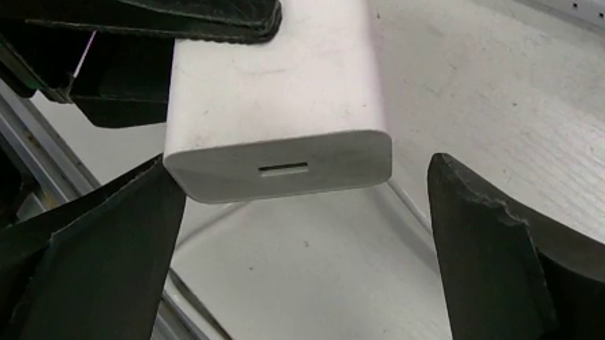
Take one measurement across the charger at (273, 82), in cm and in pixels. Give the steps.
True size ≈ 5.1 cm
Edges: (169, 96), (377, 70)
Size in the image = sqrt((377 - 169)^2 + (96 - 70)^2) = 210 px
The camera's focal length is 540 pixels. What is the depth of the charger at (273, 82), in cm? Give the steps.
Distance from the camera = focal length * true size / size in the image = 540 * 5.1 / 210 = 13.1 cm
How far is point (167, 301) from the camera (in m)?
0.331
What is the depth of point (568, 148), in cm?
26.1
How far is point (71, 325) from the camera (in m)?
0.086
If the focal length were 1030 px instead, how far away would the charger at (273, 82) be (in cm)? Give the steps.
Distance from the camera = focal length * true size / size in the image = 1030 * 5.1 / 210 = 25.0 cm
